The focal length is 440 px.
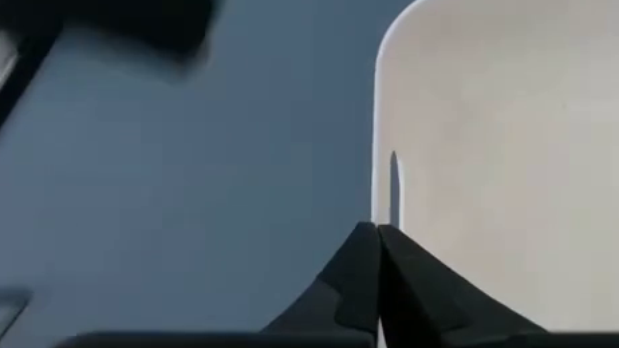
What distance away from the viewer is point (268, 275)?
10.81 inches

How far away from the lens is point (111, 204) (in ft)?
1.23

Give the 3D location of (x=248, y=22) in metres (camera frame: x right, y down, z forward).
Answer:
(-0.045, -0.114, 0.328)

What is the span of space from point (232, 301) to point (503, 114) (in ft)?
0.69

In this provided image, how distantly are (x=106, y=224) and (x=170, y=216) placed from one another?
0.249ft

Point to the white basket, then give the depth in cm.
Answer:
(548, 142), 14.8 cm

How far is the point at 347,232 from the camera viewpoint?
0.25 m

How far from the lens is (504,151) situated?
15.0 centimetres

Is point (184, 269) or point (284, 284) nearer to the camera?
point (284, 284)

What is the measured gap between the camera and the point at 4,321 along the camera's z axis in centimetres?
42.8

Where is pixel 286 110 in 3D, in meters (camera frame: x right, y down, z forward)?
(-0.015, -0.043, 0.292)

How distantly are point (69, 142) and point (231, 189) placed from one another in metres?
0.22

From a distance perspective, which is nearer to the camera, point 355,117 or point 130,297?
point 355,117

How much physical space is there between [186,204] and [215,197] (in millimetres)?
28

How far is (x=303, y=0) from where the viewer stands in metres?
0.30

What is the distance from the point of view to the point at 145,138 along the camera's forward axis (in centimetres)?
36.7

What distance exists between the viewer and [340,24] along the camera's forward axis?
281 millimetres

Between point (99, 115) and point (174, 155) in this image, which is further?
point (99, 115)
